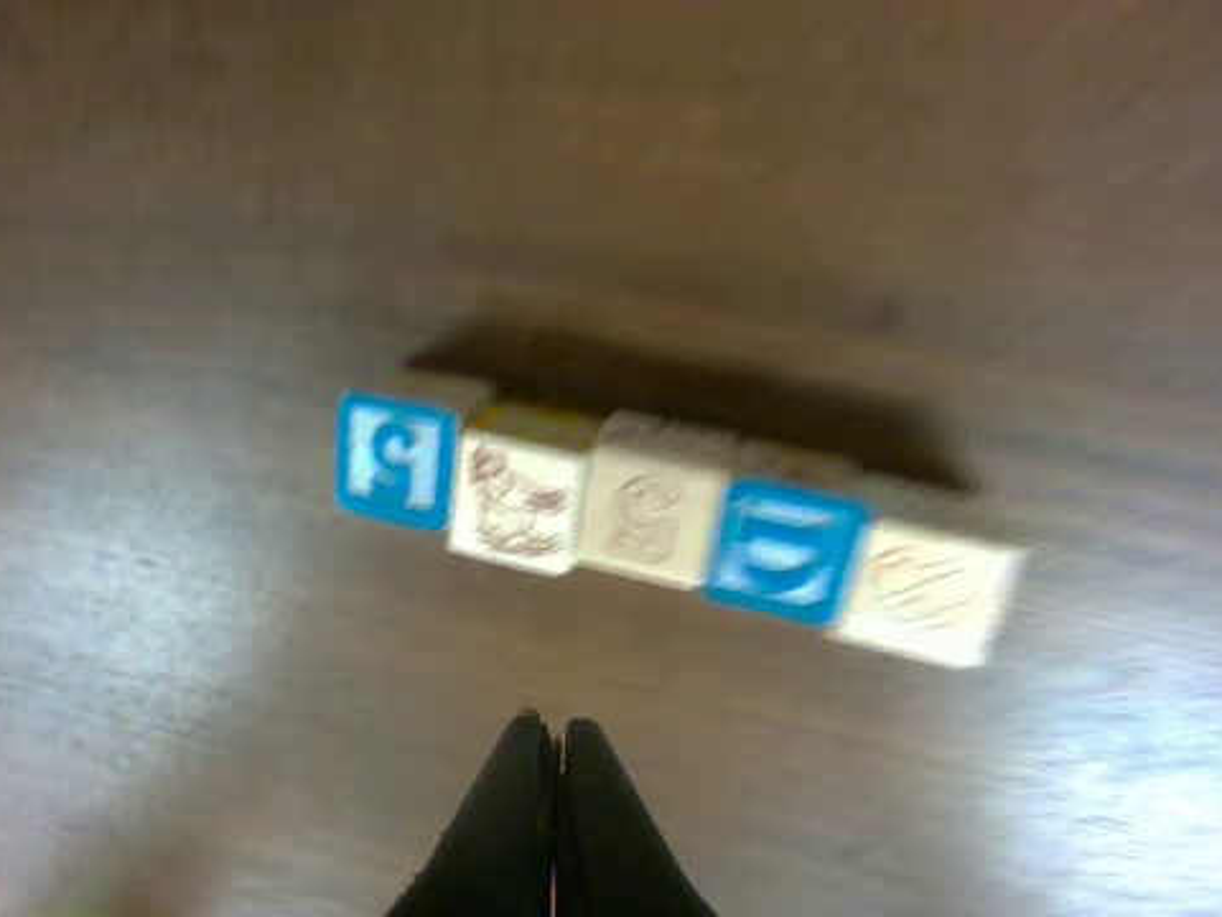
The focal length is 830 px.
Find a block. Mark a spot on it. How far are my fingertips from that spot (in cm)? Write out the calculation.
Where the fingertips would meet: at (548, 759), depth ~ 9.5 cm
Block: at (525, 444), depth ~ 18.6 cm
Forward = object depth - fingertip depth = 18.6 - 9.5 = 9.1 cm
Right of the fingertips ~ -0.5 cm
Down from the fingertips ~ -3.7 cm
Straight-line distance = sqrt(forward**2 + right**2 + down**2) = sqrt(9.1**2 + (-0.5)**2 + (-3.7)**2) = 9.8 cm
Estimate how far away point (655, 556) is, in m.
0.185
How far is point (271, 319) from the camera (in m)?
0.226
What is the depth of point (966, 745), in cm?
21.3
